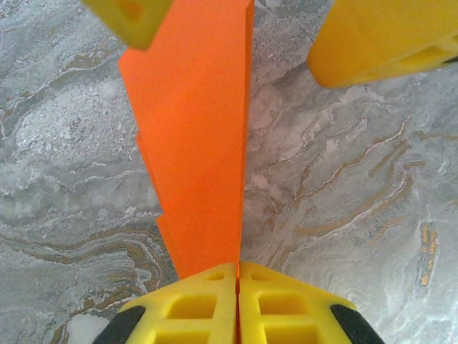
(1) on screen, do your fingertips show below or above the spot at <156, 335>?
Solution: above
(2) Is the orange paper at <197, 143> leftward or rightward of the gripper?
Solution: left
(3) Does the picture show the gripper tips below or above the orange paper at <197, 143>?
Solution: below
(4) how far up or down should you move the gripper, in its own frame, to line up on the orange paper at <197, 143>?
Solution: 2.6 centimeters up
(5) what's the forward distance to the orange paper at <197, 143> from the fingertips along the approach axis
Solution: approx. 5.7 centimeters
